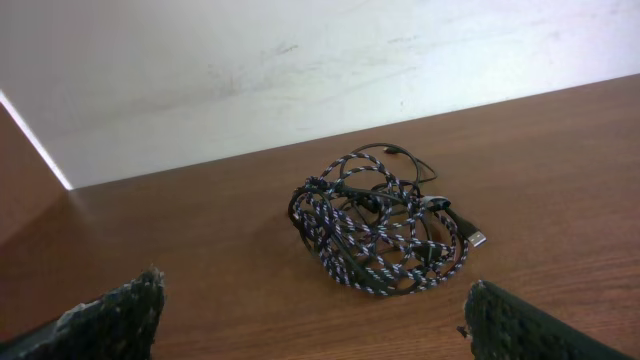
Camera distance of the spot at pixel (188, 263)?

That's 38.1 centimeters.

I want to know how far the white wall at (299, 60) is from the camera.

Roughly 55.2 centimeters from the viewpoint.

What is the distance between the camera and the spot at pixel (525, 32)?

Looks like 53.8 centimeters.

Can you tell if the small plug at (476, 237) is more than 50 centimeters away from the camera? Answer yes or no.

No

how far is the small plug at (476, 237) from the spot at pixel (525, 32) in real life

42.9 centimeters

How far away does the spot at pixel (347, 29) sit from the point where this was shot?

I'd estimate 52.9 centimeters.

